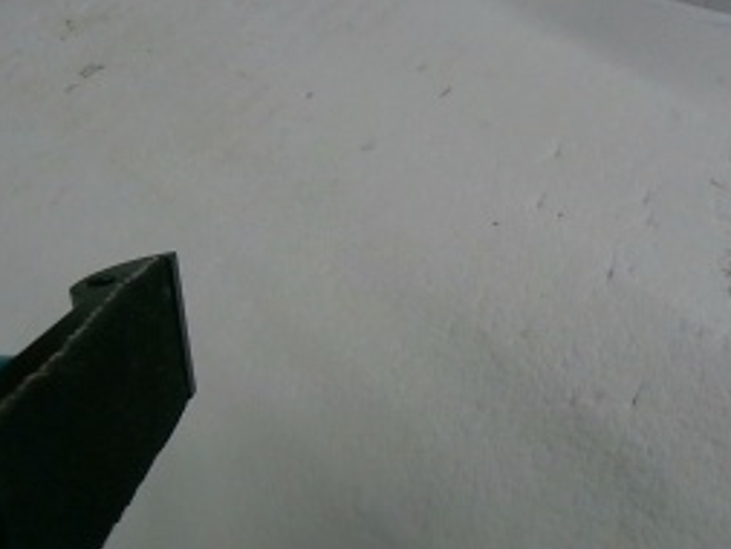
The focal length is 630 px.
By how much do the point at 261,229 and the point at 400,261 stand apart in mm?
41

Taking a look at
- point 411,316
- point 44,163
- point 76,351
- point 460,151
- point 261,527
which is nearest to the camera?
point 76,351

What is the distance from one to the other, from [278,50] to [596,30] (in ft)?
0.358

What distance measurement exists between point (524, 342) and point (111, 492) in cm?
9.7

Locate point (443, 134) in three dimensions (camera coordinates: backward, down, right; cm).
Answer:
(-18.6, -4.2, 2.4)

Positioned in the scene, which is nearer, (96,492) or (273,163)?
(96,492)

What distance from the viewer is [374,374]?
0.486ft

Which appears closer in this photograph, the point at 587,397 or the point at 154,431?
the point at 154,431

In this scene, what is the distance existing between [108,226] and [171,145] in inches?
1.30

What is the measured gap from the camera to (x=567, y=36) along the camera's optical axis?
20.3cm

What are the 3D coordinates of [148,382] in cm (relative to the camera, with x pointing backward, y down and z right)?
(-8.8, 1.5, -2.9)

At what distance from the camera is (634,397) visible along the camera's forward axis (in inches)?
5.33

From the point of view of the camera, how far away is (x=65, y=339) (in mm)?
73

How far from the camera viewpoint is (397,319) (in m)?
0.155

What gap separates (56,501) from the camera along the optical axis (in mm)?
69

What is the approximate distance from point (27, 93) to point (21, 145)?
0.027 m

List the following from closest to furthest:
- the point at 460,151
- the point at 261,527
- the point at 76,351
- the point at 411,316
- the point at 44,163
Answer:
the point at 76,351
the point at 261,527
the point at 411,316
the point at 460,151
the point at 44,163

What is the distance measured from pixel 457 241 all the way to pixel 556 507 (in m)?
0.070

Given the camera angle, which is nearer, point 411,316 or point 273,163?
point 411,316

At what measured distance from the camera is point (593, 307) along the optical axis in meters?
0.148

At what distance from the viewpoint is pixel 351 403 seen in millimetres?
145

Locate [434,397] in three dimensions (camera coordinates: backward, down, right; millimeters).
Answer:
(-143, 28, 16)

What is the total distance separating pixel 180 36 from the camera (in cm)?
23.1
